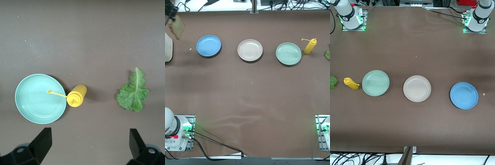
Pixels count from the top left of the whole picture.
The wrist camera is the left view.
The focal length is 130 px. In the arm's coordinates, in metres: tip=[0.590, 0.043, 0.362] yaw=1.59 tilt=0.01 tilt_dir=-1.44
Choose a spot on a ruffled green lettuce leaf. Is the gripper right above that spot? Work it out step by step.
Ruffled green lettuce leaf: at (133, 92)
Going straight down, the gripper lands at: (98, 87)
Error right in the picture ≈ 0.134 m
Error up in the picture ≈ -0.019 m
Picture right, in the arm's axes = (cos(yaw), sin(yaw)) = (cos(1.59), sin(1.59)) = (-0.019, 1.000)
Picture up, in the arm's axes = (-sin(yaw), cos(yaw)) = (-1.000, -0.019)
Move = error right × picture right + error up × picture up = 0.134 × (-0.019, 1.000) + (-0.019) × (-1.000, -0.019) = (0.016, 0.134) m
New position = tip + move = (0.590, 0.043) + (0.016, 0.134) = (0.606, 0.177) m
Distance to move = √(0.016² + 0.134²) = 0.135 m
Lined up (within 0.02 m)? 0.135 ≥ 0.02, so no
